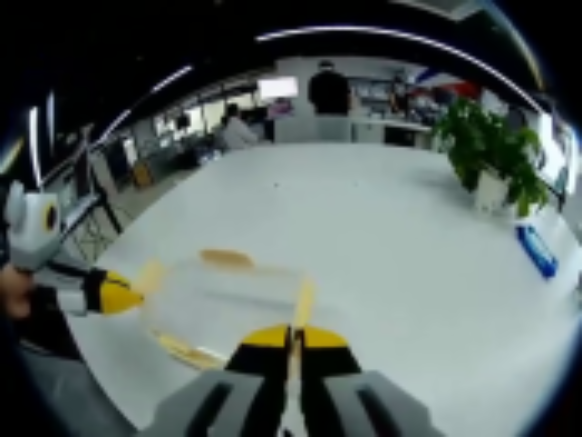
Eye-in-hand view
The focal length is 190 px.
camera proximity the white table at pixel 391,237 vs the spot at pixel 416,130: The white table at pixel 391,237.
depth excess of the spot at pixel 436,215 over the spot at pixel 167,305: 0.4ft.
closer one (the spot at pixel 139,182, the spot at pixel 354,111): The spot at pixel 354,111.
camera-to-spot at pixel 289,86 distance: 6.8ft.
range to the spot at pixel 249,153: 3.1ft.
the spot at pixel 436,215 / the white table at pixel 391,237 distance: 0.5ft.
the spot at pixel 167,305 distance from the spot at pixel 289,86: 9.3ft.
